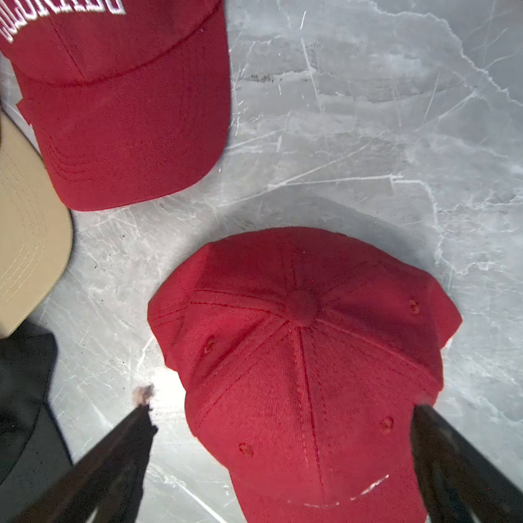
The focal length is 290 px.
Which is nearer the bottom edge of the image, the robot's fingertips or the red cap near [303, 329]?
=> the robot's fingertips
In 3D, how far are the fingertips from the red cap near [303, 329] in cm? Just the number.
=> 4.9
